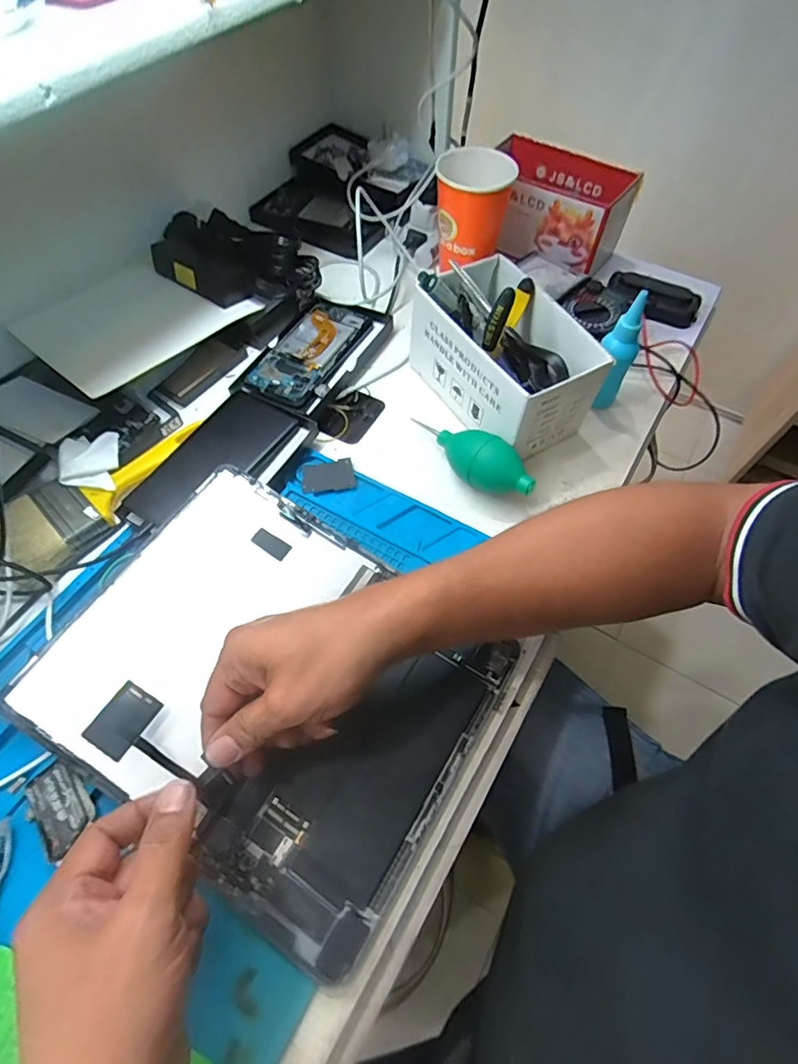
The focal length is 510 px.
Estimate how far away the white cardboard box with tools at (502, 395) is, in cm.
49.5
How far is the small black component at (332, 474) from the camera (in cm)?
48.1
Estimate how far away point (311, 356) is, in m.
0.549
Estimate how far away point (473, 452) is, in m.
0.447
